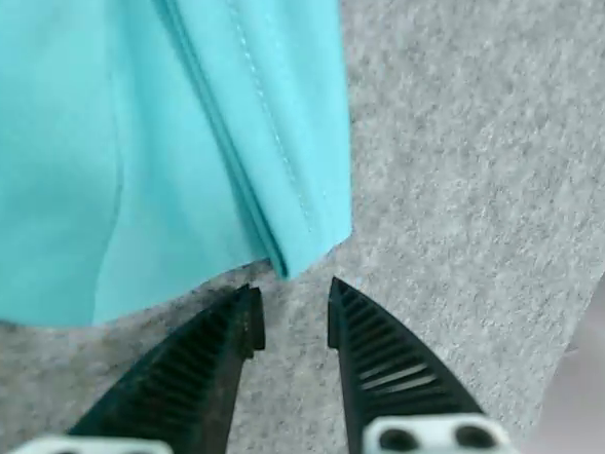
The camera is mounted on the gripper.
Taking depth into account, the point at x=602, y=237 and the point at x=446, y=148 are 13.1 centimeters apart.
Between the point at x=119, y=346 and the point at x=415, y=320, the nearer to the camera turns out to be the point at x=119, y=346.
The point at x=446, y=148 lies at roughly 15.1 centimeters from the camera.
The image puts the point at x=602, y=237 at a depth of 23.1 centimeters.
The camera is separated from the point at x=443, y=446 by 7.3 centimeters.
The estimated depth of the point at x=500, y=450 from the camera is 7.2 centimeters.
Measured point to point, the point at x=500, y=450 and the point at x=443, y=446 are 0.8 centimeters apart.
